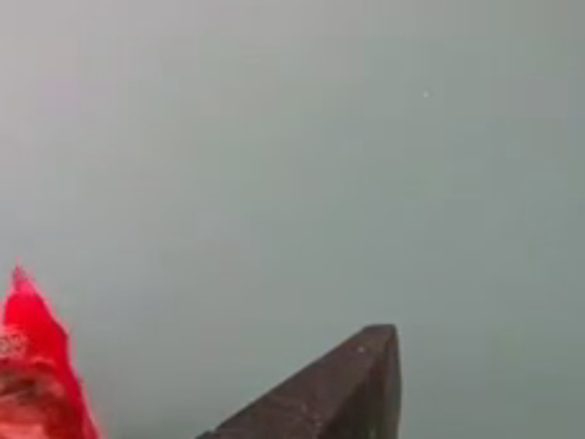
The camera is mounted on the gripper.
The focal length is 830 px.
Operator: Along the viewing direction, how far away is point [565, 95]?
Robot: approximately 18.1cm
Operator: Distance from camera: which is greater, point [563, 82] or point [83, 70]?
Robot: point [83, 70]
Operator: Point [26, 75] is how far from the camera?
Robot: approximately 23.3cm
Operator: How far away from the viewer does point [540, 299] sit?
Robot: approximately 16.5cm
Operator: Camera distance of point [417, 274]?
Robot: approximately 17.6cm
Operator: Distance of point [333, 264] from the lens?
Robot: approximately 18.4cm
